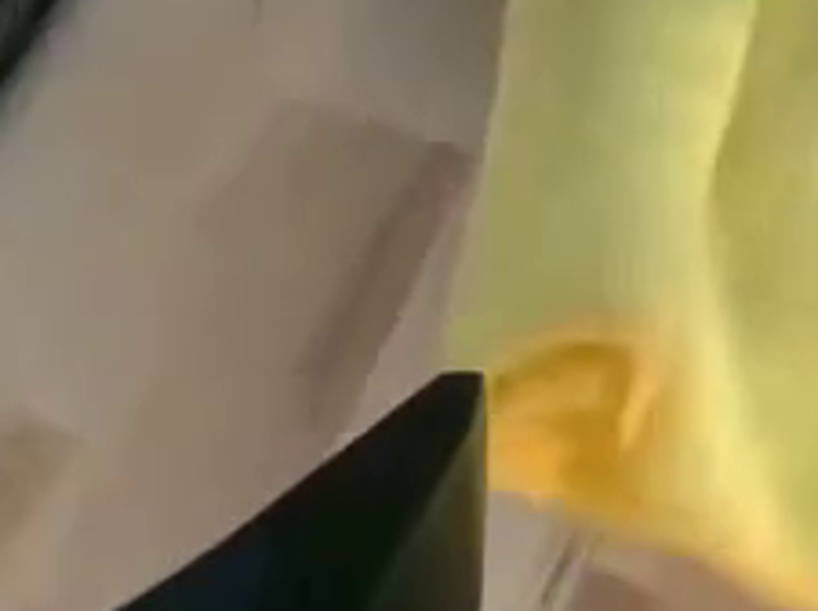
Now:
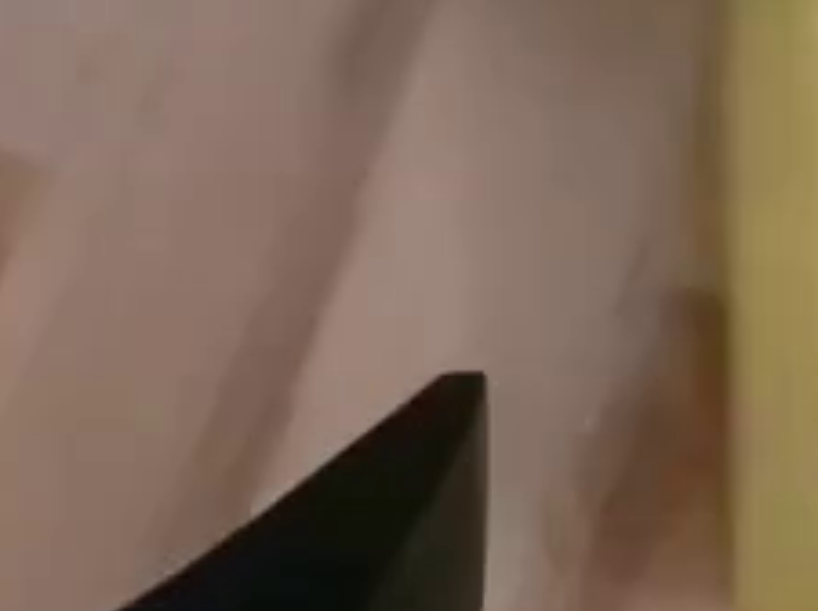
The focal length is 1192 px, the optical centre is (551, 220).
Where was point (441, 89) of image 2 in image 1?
[387, 377]
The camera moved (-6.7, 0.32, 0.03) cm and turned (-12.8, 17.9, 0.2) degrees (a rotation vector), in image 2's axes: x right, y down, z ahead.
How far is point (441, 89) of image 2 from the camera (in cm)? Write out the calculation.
Match in image 1: (387, 377)
Lens distortion: small
Corrected for the turn = (387, 377) rotated by (12.8, -17.9, -0.2) degrees = (-23, 111)
Parallax in x = -23 - 441 = -464 px
Pixels from centre = -23 - 551 = -574 px
Depth = (focal length * move right - pixels from centre * move ahead) / parallax = (1192 * (-6.7) - (-574) * 0.03) / (-464) = (-7986.4 - (-17.22)) / (-464) = -7969.18 / (-464) = 17.2 cm
